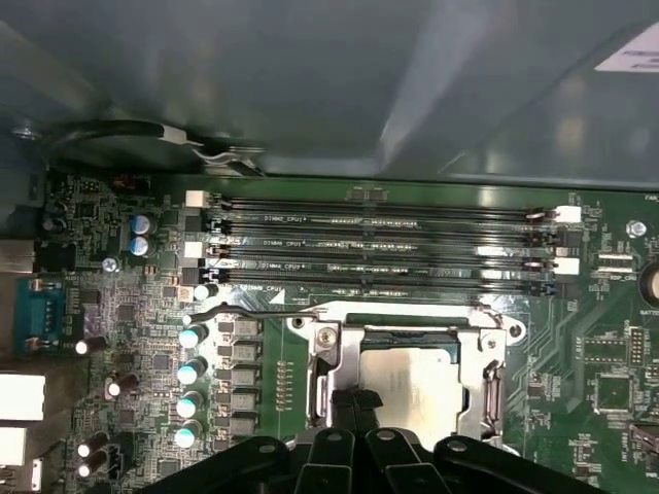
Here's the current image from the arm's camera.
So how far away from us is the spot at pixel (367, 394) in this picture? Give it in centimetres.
It's roughly 15.8 centimetres from the lens.
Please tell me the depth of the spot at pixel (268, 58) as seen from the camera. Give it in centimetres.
About 8.5 centimetres from the camera.
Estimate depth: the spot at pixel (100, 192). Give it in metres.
About 0.177 metres.
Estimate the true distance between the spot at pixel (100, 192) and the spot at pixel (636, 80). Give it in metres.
The distance is about 0.188 metres.
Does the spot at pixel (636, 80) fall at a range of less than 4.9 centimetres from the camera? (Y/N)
N.
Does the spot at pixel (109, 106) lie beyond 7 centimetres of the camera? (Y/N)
Y.
